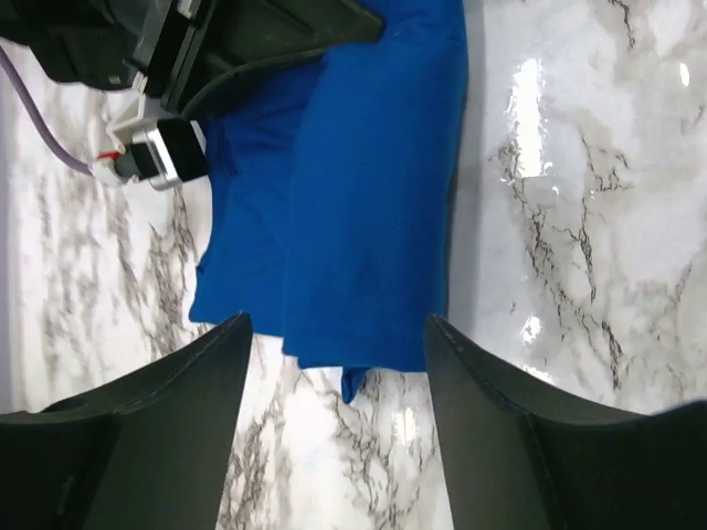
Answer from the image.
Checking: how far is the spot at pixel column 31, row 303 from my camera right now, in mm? 518 mm
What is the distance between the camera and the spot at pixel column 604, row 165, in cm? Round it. 19 cm
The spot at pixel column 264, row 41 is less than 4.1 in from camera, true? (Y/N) N
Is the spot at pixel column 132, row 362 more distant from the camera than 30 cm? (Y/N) Y
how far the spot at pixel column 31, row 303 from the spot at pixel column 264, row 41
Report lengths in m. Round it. 0.48 m
